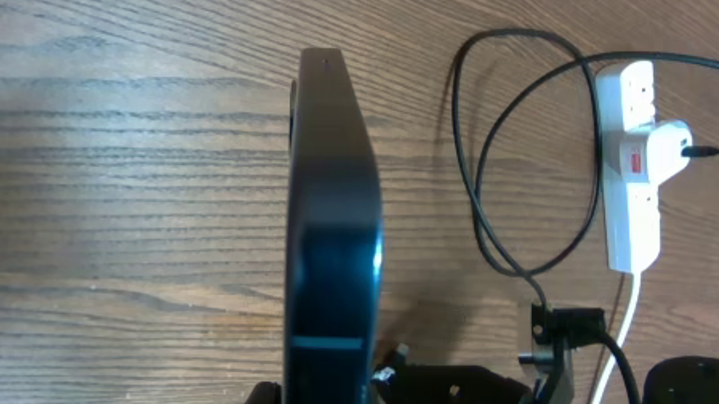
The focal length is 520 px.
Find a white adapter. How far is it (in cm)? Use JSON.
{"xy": [644, 145], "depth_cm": 44.7}
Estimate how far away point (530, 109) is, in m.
0.435
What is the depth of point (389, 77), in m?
0.352
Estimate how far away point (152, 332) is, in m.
0.288
